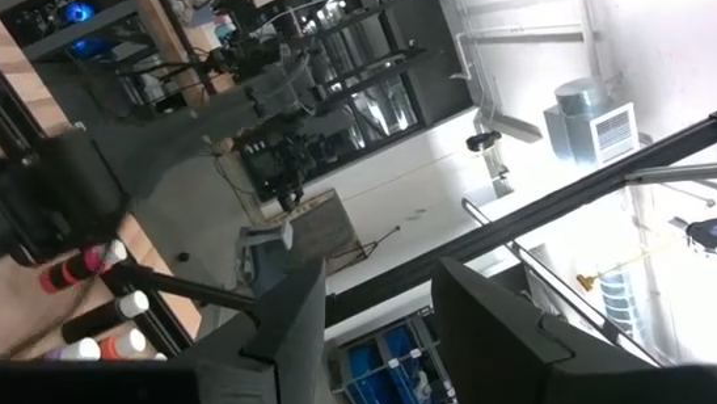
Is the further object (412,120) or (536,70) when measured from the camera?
(412,120)

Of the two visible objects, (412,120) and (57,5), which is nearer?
(57,5)

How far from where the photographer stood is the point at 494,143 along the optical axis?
4.919 meters

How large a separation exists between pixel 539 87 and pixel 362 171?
2.061 meters

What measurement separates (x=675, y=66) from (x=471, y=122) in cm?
276.7

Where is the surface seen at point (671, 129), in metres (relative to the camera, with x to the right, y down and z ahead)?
(1.868, -0.434, 2.549)

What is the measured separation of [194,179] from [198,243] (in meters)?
0.712

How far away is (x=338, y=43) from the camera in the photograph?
4668 millimetres

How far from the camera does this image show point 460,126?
505.9 centimetres

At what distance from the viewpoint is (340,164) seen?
194.50 inches

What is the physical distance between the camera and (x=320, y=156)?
4933 millimetres

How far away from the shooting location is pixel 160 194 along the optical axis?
9.151ft

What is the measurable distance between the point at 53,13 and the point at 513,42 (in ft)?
11.511

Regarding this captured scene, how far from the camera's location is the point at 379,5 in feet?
15.237

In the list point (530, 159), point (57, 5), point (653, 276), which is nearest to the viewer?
point (57, 5)

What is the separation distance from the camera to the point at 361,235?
5.054 m

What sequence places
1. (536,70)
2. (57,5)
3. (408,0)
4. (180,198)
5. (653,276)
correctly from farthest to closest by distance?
1. (408,0)
2. (536,70)
3. (653,276)
4. (180,198)
5. (57,5)

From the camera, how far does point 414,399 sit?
505.0 centimetres

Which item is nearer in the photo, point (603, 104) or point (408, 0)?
point (603, 104)

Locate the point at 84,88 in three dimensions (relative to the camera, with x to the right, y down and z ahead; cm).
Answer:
(-138.7, -57.4, 209.5)

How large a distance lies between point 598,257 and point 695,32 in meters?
1.968

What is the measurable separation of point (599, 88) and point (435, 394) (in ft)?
12.940

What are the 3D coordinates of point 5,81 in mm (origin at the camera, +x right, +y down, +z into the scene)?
(-498, -169, 580)
